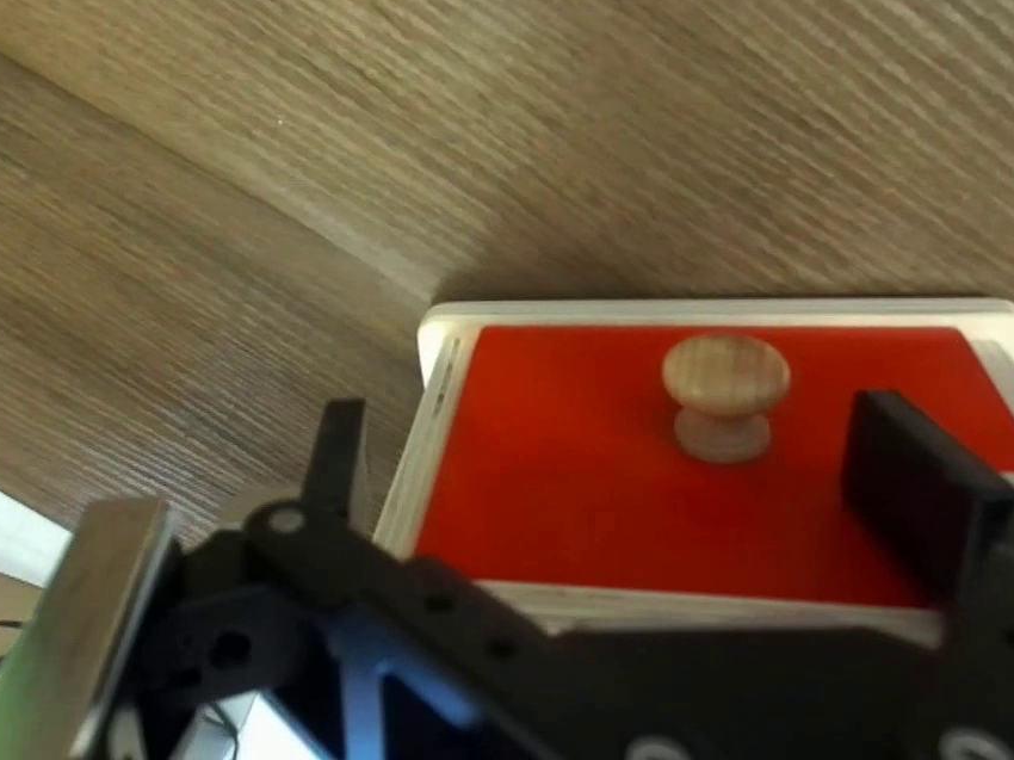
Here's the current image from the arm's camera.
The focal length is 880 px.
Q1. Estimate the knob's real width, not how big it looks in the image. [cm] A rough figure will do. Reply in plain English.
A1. Around 2 centimetres, I'd say.

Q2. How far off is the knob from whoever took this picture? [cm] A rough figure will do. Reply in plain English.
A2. I'd estimate 18 centimetres.

